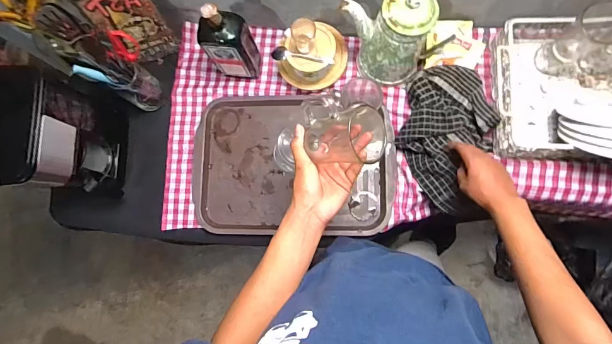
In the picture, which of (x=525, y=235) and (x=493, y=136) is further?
(x=493, y=136)

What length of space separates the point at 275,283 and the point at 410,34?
1.531ft

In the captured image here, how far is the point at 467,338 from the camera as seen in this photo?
0.32 meters

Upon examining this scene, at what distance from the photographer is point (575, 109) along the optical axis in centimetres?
65.8

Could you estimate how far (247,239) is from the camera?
780 mm

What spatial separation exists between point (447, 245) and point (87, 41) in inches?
54.41

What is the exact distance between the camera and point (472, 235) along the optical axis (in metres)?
1.42

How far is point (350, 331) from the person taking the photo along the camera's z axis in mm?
314

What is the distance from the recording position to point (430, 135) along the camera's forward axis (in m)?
0.71

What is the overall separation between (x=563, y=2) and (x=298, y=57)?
1.692ft

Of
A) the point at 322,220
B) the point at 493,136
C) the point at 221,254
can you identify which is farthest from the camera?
the point at 221,254

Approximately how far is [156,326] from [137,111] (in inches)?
40.25

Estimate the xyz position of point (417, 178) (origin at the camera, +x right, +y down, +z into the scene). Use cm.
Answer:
(23.3, 1.4, 73.2)

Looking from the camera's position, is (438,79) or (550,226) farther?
(550,226)

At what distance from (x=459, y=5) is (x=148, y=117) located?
0.72 m

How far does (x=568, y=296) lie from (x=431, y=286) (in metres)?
0.16

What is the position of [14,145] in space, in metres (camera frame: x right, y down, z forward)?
(-0.489, -0.045, 0.591)

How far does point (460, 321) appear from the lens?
353 mm

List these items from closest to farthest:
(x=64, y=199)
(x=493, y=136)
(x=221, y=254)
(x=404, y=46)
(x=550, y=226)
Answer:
(x=404, y=46)
(x=493, y=136)
(x=64, y=199)
(x=550, y=226)
(x=221, y=254)

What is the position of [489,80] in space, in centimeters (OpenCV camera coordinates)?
(38.9, -19.3, 74.7)

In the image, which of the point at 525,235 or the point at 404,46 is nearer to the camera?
the point at 525,235

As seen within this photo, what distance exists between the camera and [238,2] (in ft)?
2.46

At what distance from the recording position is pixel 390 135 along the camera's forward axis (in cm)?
74.4
